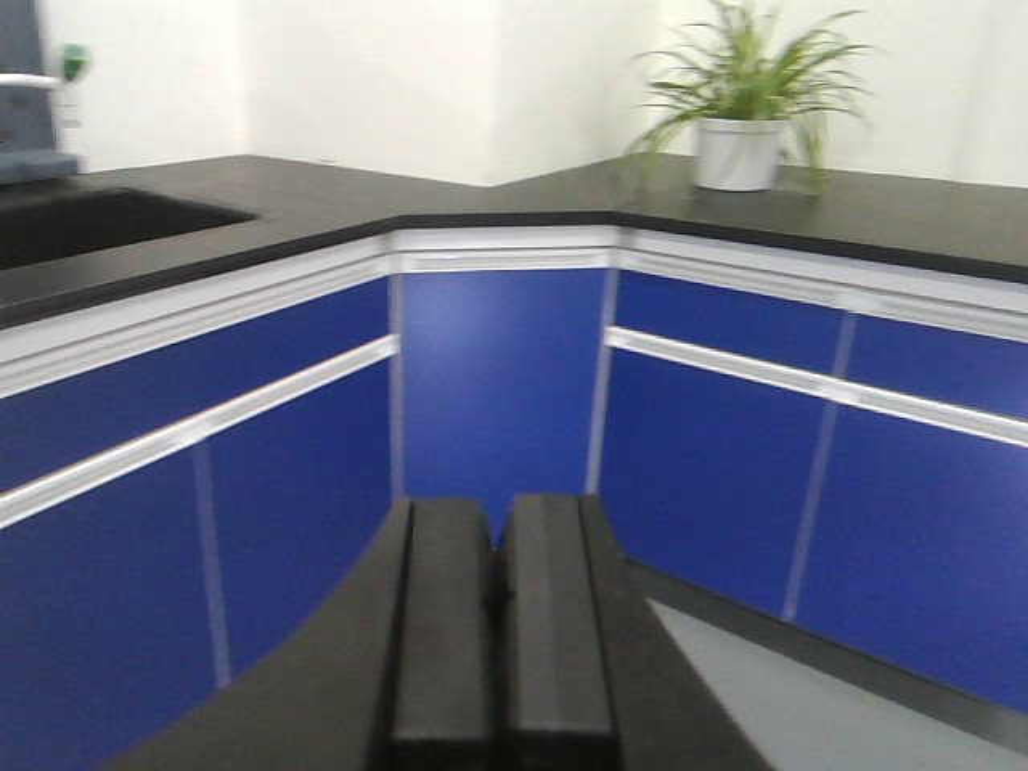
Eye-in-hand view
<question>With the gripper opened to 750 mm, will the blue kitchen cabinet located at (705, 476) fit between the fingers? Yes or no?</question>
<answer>yes</answer>
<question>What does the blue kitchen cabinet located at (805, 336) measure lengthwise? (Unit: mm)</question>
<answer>~356 mm</answer>
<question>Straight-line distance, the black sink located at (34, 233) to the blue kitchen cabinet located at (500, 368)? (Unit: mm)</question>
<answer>~740 mm</answer>
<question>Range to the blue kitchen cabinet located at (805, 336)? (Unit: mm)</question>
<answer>~1228 mm</answer>
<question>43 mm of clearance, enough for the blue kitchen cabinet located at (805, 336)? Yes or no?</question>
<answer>no</answer>
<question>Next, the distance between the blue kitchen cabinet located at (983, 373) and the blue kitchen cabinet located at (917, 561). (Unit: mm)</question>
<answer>~321 mm</answer>
